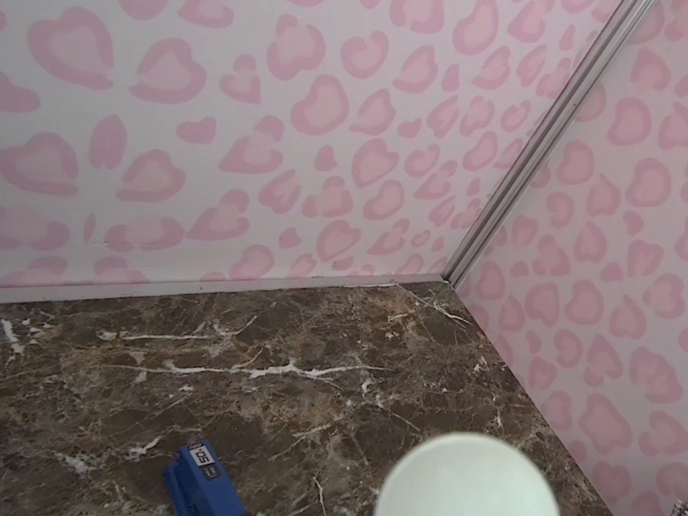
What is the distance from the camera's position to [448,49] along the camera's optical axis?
605 mm

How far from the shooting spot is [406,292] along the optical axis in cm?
82.2

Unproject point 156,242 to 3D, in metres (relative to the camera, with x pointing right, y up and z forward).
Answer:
(-0.201, 0.018, 0.620)

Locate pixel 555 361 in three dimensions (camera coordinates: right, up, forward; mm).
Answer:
(367, -169, 785)

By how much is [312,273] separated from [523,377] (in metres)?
0.414

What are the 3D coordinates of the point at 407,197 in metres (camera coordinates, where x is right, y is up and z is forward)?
(0.104, 0.088, 0.756)

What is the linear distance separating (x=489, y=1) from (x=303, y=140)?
284 mm

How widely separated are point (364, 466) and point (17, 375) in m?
0.326

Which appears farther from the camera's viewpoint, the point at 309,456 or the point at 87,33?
the point at 309,456

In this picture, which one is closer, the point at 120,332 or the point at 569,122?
the point at 120,332

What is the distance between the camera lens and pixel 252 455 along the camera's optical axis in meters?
0.518

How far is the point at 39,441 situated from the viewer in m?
0.465

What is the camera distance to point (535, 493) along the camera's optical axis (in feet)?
0.196

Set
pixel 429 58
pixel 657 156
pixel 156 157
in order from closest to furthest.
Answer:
pixel 156 157, pixel 429 58, pixel 657 156

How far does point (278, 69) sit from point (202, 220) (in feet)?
0.632

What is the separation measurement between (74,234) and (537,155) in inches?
25.54

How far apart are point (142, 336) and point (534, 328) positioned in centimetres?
59.5

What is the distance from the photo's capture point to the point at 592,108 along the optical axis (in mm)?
727

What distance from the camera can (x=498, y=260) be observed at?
881mm

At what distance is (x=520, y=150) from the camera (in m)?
0.802

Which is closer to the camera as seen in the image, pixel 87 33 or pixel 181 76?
pixel 87 33

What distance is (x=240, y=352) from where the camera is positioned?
0.605 metres

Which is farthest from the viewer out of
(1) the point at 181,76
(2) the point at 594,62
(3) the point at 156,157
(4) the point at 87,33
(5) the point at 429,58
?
(2) the point at 594,62
